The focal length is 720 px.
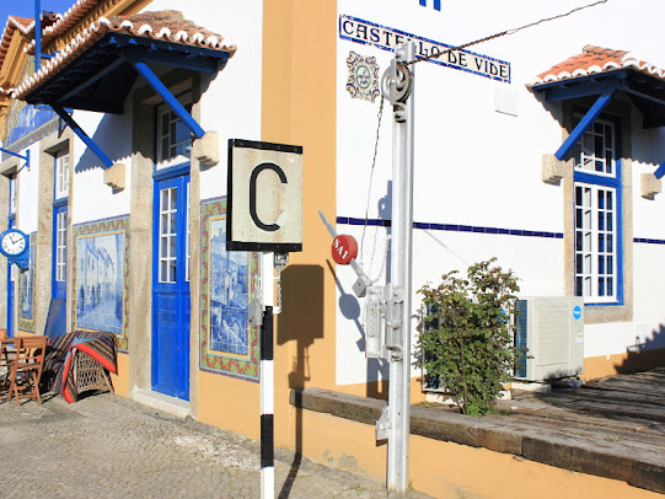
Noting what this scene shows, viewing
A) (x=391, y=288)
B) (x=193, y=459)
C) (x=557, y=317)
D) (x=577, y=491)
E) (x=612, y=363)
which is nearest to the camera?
(x=577, y=491)

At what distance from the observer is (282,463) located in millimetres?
6266

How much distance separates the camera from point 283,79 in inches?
272

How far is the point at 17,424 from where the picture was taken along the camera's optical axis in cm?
814

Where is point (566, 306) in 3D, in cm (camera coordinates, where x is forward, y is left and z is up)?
(806, -259, -63)

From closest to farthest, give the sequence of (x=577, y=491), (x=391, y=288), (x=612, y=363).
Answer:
(x=577, y=491)
(x=391, y=288)
(x=612, y=363)

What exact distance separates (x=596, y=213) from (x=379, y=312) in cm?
553

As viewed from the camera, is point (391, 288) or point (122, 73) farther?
point (122, 73)

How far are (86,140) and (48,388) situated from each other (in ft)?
11.8

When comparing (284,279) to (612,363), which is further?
(612,363)

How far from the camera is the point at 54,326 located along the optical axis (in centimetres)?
1233

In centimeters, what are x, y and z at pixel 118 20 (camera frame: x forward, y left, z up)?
(719, 213, 228)

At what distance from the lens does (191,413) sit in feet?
26.7

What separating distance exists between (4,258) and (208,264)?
9832 millimetres

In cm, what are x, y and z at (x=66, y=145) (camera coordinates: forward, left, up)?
(1265, 466, 182)

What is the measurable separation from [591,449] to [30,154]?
12.7 metres

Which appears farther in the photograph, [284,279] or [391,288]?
[284,279]

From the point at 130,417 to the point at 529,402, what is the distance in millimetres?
4491

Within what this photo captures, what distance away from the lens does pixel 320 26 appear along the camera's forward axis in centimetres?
697

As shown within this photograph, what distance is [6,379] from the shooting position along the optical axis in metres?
9.97

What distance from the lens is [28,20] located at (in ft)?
47.7

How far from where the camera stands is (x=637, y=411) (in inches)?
275

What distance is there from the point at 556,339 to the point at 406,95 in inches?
152
